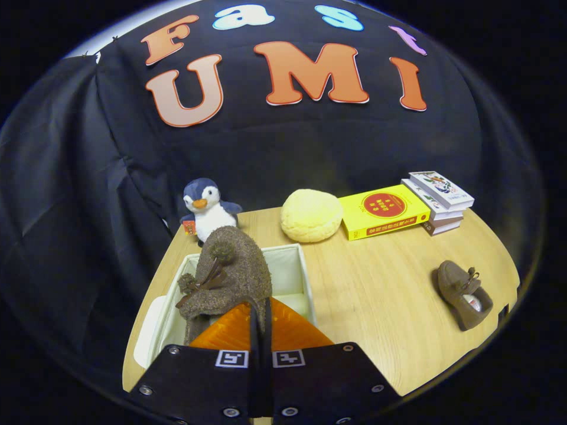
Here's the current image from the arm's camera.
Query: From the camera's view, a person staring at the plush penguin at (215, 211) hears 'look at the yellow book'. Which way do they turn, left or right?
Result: right
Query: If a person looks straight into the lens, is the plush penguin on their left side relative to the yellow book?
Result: no
